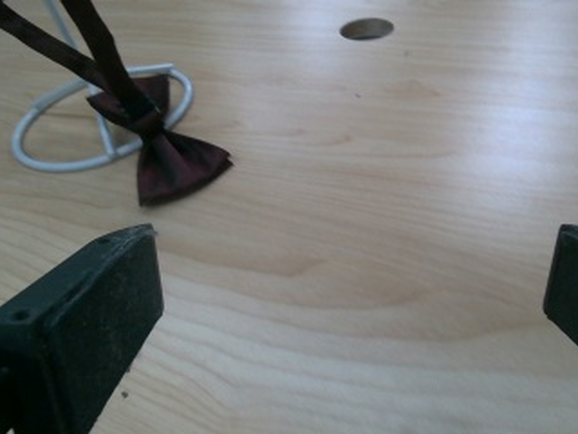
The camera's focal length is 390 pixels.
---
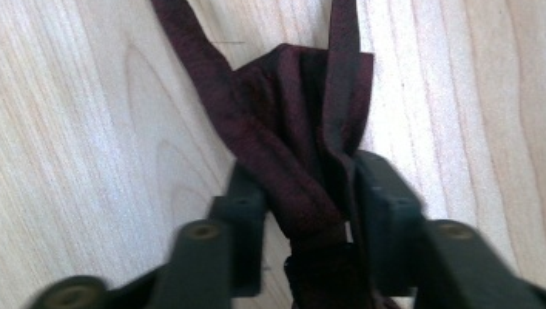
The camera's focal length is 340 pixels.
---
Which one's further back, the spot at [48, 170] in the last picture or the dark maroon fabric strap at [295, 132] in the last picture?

The spot at [48, 170] in the last picture

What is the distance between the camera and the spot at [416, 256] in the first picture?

About 18.1 cm

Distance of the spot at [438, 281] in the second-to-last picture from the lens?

About 17.1 cm

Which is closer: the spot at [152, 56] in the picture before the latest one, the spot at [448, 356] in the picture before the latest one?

The spot at [448, 356] in the picture before the latest one

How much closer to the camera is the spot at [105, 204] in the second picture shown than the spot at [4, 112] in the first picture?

22.8 cm

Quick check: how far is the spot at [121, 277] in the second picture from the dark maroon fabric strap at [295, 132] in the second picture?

About 8.7 cm

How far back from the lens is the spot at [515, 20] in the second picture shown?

About 10.6 cm

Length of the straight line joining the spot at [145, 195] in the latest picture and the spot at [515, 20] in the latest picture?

About 13.7 cm

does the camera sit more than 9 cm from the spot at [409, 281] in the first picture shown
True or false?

True

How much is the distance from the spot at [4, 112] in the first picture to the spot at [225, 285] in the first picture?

About 28.8 cm

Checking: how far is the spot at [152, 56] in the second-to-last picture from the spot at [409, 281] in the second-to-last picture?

About 32.8 cm

